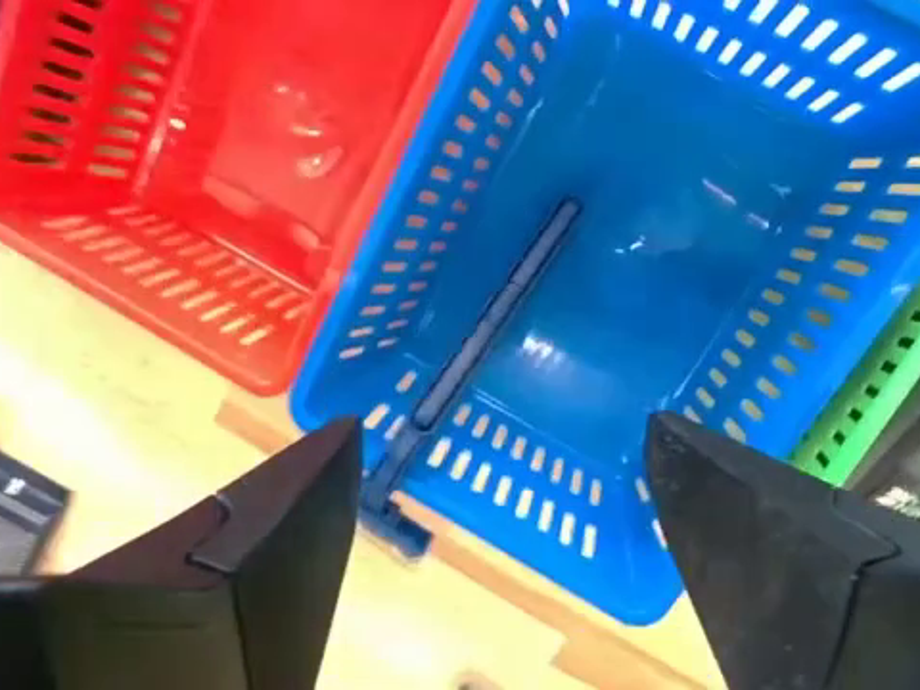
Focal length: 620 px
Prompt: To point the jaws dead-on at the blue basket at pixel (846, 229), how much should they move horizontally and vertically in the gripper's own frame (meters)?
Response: Move the gripper 0.090 meters right and 0.027 meters up.

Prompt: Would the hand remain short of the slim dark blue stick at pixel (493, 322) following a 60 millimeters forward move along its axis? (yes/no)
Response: yes

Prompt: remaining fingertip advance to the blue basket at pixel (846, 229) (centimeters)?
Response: Approximately 6.7 centimeters.

